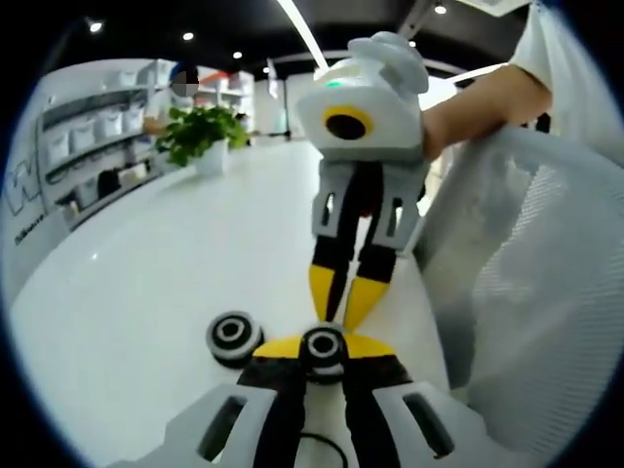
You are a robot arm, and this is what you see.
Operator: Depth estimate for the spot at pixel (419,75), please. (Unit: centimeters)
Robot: ~7.9 cm
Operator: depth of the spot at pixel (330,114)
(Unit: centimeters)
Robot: ~9.5 cm
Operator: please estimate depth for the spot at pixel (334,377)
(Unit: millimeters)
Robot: ~109 mm
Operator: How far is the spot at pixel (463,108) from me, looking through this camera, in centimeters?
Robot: ~14.8 cm
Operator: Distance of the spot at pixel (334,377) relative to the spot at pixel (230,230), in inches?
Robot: ~10.2 in
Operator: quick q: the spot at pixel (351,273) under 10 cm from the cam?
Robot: No
